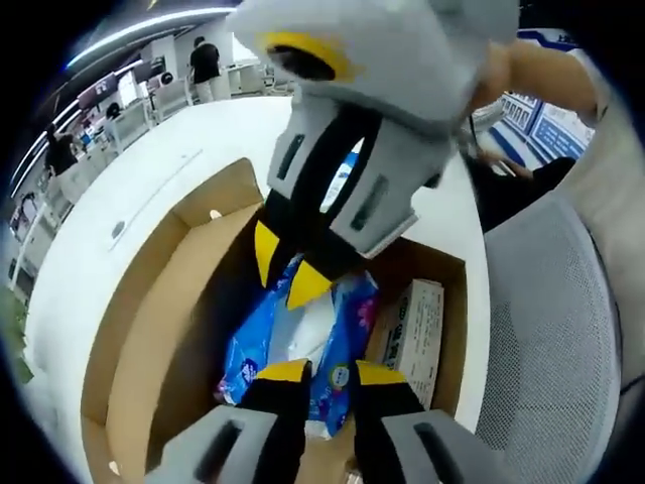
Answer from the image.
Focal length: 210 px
How far does the open brown cardboard shoe box located at (x=151, y=303) sit from pixel (x=299, y=315)? Answer in millimeters. Use a full sentence.
=> In the real scene, pixel (x=299, y=315) and the open brown cardboard shoe box located at (x=151, y=303) are separated by 159 mm, point to point.
Which has more distance from the camera: the small white carton located at (x=415, y=338) or the open brown cardboard shoe box located at (x=151, y=303)? Use a full sentence.
=> Comparing how far the open brown cardboard shoe box located at (x=151, y=303) and the small white carton located at (x=415, y=338) are from the camera, the farther is the open brown cardboard shoe box.
whats closer to the camera pixel (x=297, y=127) or pixel (x=299, y=315)
Use a full sentence.
=> Pixel (x=297, y=127) and pixel (x=299, y=315) differ in depth, and the closer of them is pixel (x=297, y=127).
